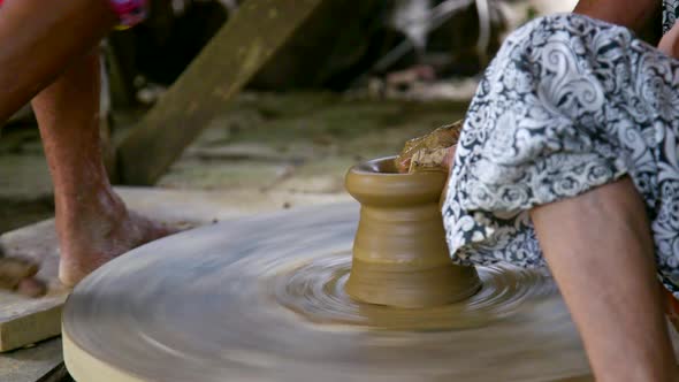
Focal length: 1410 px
### How far is the surface at (426, 302) from me, looking through this camera?
(A) 3.11 m
(B) 0.76 m
(C) 1.53 m
C

### How far is the clay vase from me, looking through this camera?
(A) 1.55 m
(B) 3.05 m
A

### How far is the surface at (419, 280) from me, looking through this camera?
(A) 2.92 m
(B) 1.54 m
B

